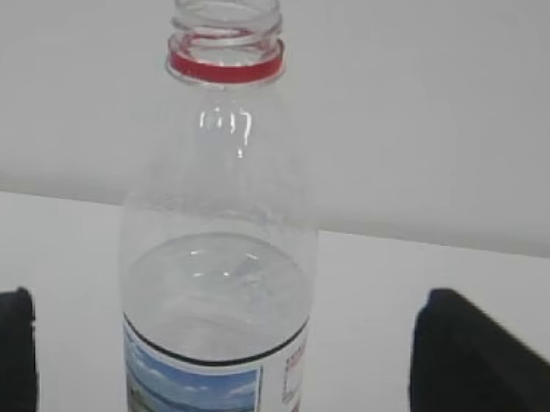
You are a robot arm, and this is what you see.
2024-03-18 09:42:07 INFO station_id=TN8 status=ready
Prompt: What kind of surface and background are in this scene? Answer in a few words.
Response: White surface, pale plain wall

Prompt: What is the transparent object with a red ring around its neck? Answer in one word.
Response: Bottle

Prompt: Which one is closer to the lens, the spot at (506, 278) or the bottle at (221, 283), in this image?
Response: the bottle at (221, 283)

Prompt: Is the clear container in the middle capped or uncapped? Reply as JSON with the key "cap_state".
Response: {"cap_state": "uncapped"}

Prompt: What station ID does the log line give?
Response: The station ID in the log line is TN8.

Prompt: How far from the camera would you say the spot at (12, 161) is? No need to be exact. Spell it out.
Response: fifty-two centimetres

